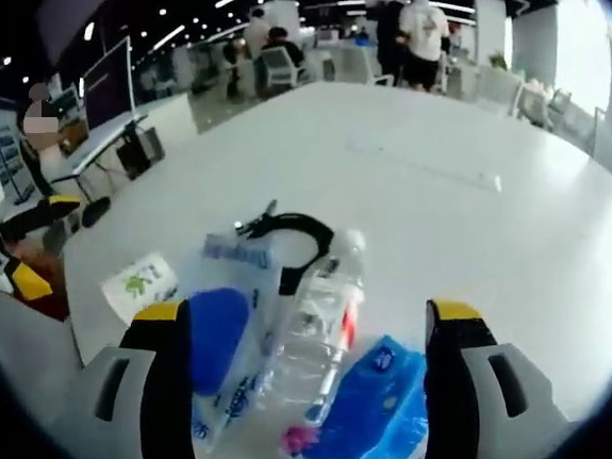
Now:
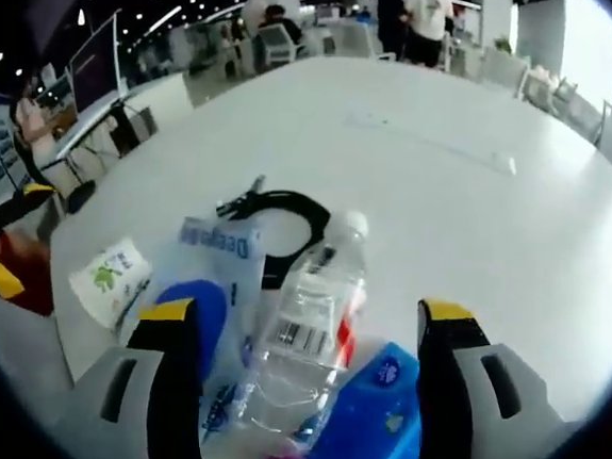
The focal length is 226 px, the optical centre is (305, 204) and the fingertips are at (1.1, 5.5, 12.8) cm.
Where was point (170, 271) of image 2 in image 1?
[195, 280]
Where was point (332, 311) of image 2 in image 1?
[336, 306]
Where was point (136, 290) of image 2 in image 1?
[164, 297]
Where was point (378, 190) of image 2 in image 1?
[374, 211]
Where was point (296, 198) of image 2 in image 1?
[304, 220]
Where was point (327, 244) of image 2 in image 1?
[332, 256]
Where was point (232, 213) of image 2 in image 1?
[250, 232]
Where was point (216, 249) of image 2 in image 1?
[238, 262]
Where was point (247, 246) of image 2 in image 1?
[266, 258]
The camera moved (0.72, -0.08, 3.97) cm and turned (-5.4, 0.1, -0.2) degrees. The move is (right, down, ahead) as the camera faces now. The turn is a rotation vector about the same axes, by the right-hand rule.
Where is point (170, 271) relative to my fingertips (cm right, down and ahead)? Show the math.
Same point in image 1: (195, 280)
Lens distortion: too large to triangulate
Depth by eye ≈ 17.6 cm
Right of the camera ≈ -12.5 cm
Down from the camera ≈ 6.2 cm
Offset = (right, down, depth) − fingertips = (-12.5, 6.2, 17.6) − (1.1, 5.5, 12.8) = (-13.6, 0.7, 4.8) cm
If I closed now, would that point be between the fingertips? no
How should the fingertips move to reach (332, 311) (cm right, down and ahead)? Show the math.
Same point in image 1: (336, 306)
Lens distortion: small
With the camera's turn undone = (336, 306) rotated by (5.4, -0.1, 0.2) degrees = (334, 281)
Parallax in y = 281 − 311 = -30 px
Pixels from centre = 281 − 204 = 77 px
Depth = (focal length × move down − pixels from centre × move ahead) / parallax = (226 × (-0.08) − 77 × 3.97) / (-30) = (-18.08 − 305.69) / (-30) = -323.77 / (-30) = 10.8 cm
Right of the camera ≈ 1.4 cm
Down from the camera ≈ 5.6 cm
Offset = (right, down, depth) − fingertips = (1.4, 5.6, 10.8) − (1.1, 5.5, 12.8) = (0.3, 0.1, -2.0) cm
If I closed now, would that point be between the fingertips? yes
